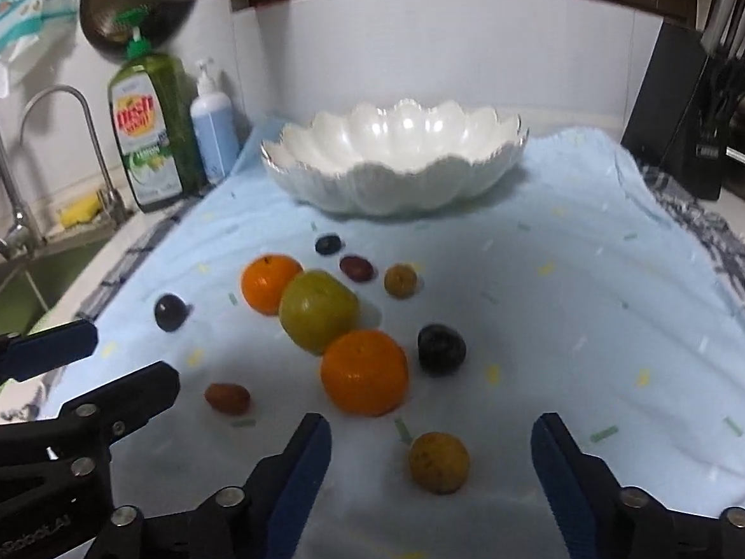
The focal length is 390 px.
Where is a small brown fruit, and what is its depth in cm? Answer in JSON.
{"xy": [439, 462], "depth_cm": 15.7}
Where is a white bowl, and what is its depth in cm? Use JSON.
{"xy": [394, 155], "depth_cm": 47.8}
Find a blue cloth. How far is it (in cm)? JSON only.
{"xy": [649, 321], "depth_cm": 23.9}
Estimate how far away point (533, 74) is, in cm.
48.2
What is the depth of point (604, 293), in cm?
26.2
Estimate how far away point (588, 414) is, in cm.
18.7
